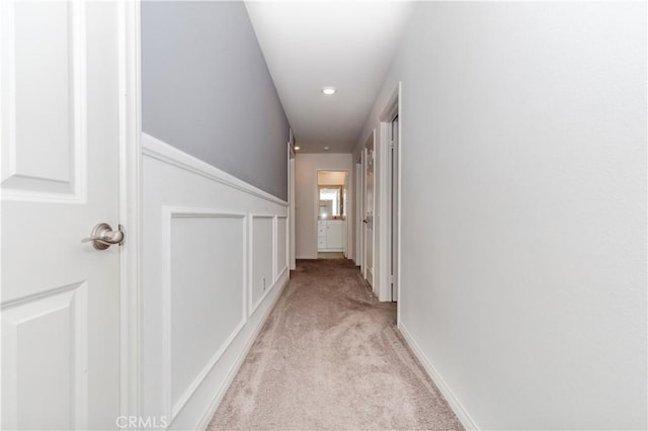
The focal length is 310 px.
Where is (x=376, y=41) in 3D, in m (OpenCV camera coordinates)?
(0.39, -1.29, 2.31)

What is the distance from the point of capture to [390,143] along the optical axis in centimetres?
316

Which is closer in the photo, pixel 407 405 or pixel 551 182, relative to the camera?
pixel 551 182

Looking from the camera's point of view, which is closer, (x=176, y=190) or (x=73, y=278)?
(x=73, y=278)

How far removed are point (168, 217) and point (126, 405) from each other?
0.52 m

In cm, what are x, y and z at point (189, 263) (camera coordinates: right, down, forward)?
(-49, 18, 115)

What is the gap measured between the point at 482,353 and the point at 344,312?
177cm

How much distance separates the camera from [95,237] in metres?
0.70

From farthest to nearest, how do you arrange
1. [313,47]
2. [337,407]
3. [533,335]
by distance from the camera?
[313,47] → [337,407] → [533,335]

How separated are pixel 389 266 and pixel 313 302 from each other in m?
0.86

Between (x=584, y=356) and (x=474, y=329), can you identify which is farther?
(x=474, y=329)

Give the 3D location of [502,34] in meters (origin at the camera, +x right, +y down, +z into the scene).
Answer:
(0.59, -0.59, 1.02)

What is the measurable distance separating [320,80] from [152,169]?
2.46m

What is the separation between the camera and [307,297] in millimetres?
3332

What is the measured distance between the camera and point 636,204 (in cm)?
59

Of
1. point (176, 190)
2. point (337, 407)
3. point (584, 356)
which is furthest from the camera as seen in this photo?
point (337, 407)

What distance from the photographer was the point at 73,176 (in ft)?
2.20

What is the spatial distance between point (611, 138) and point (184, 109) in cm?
119

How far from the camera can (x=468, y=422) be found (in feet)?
4.02

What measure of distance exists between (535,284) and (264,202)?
2060 millimetres

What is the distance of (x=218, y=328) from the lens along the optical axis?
1.42 meters

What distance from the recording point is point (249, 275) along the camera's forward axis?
6.59 ft

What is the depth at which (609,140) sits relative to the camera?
0.65 m
